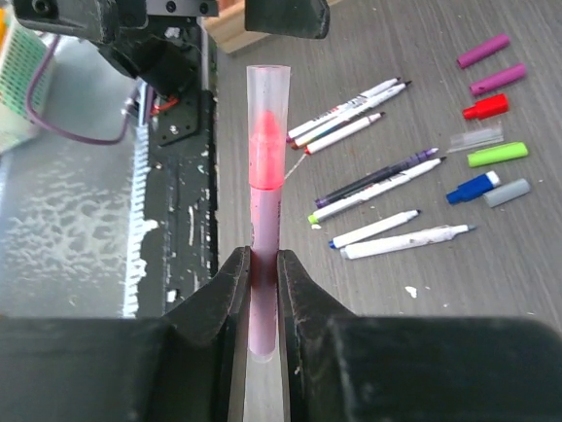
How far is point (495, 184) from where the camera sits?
30.5 centimetres

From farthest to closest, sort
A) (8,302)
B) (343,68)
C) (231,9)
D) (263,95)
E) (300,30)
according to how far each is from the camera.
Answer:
(8,302)
(231,9)
(343,68)
(300,30)
(263,95)

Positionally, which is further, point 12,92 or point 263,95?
point 12,92

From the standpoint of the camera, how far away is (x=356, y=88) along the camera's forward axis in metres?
0.408

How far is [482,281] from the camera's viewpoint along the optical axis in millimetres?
296

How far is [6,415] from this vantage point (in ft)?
0.094

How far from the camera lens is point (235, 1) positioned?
538 mm

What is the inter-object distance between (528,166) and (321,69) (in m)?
0.237

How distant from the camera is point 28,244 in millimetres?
587

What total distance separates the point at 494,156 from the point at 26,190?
27.49 inches

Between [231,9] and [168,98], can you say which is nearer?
[231,9]

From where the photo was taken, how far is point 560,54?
1.068 ft

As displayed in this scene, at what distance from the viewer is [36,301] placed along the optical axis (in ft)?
1.744

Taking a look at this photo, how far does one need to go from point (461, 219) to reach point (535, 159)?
7.3cm

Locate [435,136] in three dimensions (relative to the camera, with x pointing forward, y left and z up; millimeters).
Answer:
(351, -140, 68)

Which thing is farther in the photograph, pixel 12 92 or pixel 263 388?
pixel 12 92

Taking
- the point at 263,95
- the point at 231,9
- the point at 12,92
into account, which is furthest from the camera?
the point at 12,92

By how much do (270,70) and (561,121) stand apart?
0.300m

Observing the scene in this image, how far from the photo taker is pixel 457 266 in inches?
12.09

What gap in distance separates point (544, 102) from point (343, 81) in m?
0.187

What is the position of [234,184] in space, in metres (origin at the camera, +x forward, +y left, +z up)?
(0.440, 0.053, 0.031)

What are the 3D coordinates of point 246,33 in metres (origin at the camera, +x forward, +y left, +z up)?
(0.494, 0.045, 0.231)

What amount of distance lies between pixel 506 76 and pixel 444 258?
6.47 inches
